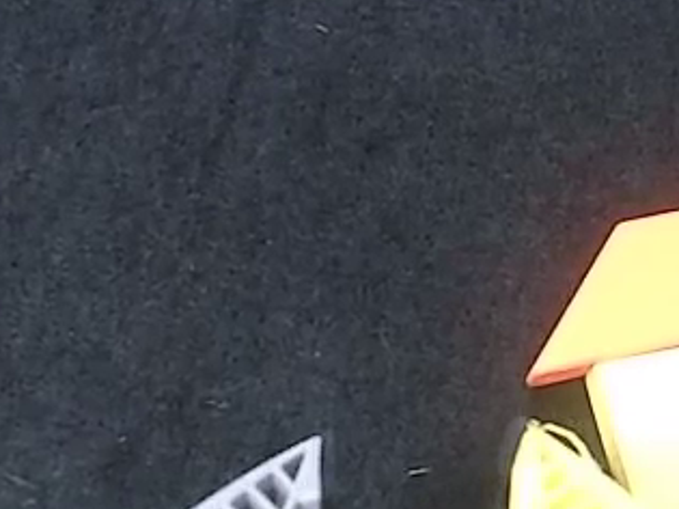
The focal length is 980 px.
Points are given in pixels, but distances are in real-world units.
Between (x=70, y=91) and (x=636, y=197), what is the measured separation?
0.371 ft

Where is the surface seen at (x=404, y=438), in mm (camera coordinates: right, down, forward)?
(11, 32, 169)

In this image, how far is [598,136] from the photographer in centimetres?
19.4

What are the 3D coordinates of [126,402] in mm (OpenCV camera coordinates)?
(-37, 26, 173)

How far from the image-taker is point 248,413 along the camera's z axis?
172 millimetres

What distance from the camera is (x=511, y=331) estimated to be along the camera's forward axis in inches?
6.99

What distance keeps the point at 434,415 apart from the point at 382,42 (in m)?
0.079

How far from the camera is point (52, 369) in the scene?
176mm

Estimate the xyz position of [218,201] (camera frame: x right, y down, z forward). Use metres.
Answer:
(-0.023, -0.010, 0.189)

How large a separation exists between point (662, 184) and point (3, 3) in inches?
5.43

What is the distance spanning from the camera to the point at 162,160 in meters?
0.193

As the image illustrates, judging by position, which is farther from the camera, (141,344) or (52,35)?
(52,35)

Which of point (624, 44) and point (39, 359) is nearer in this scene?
point (39, 359)

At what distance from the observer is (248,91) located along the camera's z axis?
0.655 feet

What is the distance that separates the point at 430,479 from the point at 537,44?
94 mm

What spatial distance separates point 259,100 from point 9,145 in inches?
1.92

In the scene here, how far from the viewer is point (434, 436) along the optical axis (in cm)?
16.9

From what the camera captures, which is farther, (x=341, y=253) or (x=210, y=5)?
(x=210, y=5)

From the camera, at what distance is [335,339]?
0.177 m

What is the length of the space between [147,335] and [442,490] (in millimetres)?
60

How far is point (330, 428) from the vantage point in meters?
0.170
